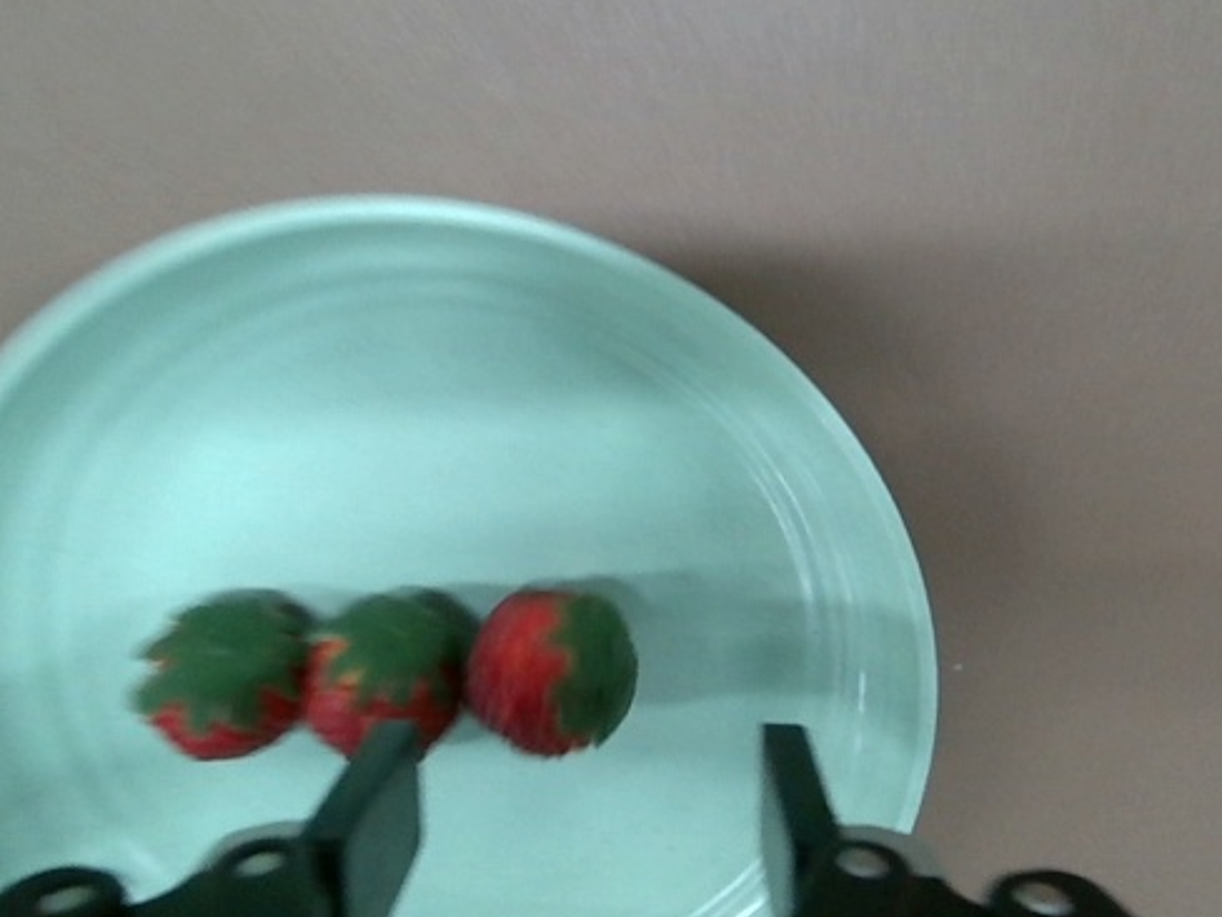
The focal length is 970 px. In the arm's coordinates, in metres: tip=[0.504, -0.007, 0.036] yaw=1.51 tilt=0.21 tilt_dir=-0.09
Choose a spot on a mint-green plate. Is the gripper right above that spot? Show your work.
Mint-green plate: pixel (331, 399)
Going straight down, the gripper lands at: (594, 709)
Offset right in the picture ≈ -0.051 m
Offset up in the picture ≈ 0.054 m
Picture right, in the arm's axes = (cos(yaw), sin(yaw)) = (cos(1.51), sin(1.51)) = (0.061, 0.998)
Picture up, in the arm's axes = (-sin(yaw), cos(yaw)) = (-0.998, 0.061)
Move = offset right × picture right + offset up × picture up = -0.051 × (0.061, 0.998) + 0.054 × (-0.998, 0.061) = (-0.057, -0.048) m
Goal = tip + move = (0.504, -0.007) + (-0.057, -0.048) = (0.447, -0.055) m
Distance to move = √((-0.057)² + (-0.048)²) = 0.075 m
Lined up (within 0.02 m)? 0.075 ≥ 0.02, so no
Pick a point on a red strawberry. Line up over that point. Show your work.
Red strawberry: pixel (554, 655)
Going straight down, the gripper lands at: (594, 709)
Offset right in the picture ≈ -0.007 m
Offset up in the picture ≈ 0.011 m
Picture right, in the arm's axes = (cos(yaw), sin(yaw)) = (cos(1.51), sin(1.51)) = (0.061, 0.998)
Picture up, in the arm's axes = (-sin(yaw), cos(yaw)) = (-0.998, 0.061)
Move = offset right × picture right + offset up × picture up = -0.007 × (0.061, 0.998) + 0.011 × (-0.998, 0.061) = (-0.011, -0.006) m
Goal = tip + move = (0.504, -0.007) + (-0.011, -0.006) = (0.493, -0.013) m
Distance to move = √((-0.011)² + (-0.006)²) = 0.013 m
Lined up before moving (within 0.02 m)? 0.013 < 0.02, so yes
